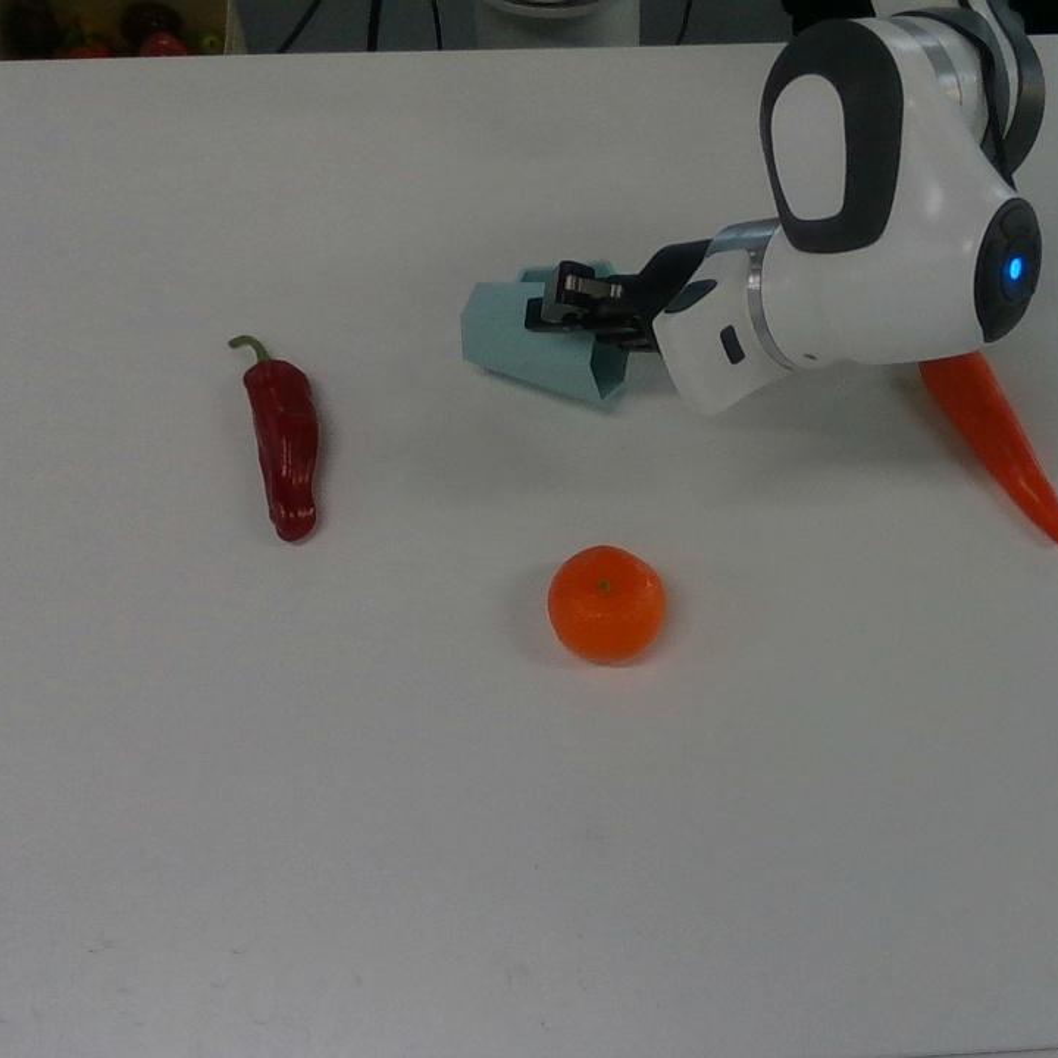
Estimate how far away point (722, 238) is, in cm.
75.2
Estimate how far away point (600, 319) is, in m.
0.838
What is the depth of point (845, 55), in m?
0.643
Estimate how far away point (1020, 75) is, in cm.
71.2
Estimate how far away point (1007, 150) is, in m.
0.723
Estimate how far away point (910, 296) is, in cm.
65.7
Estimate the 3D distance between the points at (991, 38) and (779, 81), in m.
0.131
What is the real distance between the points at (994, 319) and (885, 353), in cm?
6.2
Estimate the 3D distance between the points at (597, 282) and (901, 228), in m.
0.219
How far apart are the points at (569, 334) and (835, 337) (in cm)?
25.5
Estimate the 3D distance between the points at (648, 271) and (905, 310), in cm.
18.8
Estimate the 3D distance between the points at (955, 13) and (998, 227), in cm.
15.6
